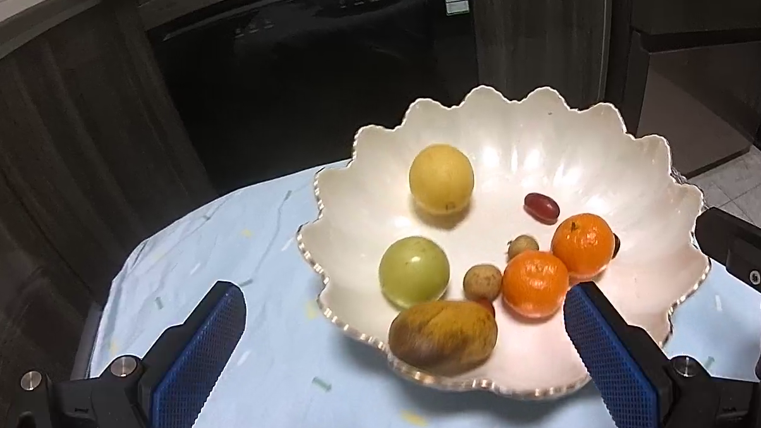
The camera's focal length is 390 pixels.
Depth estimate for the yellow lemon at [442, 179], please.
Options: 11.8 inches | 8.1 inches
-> 11.8 inches
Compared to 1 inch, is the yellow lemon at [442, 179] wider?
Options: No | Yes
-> Yes
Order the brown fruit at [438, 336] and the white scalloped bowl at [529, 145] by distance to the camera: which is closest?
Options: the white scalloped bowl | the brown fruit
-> the brown fruit
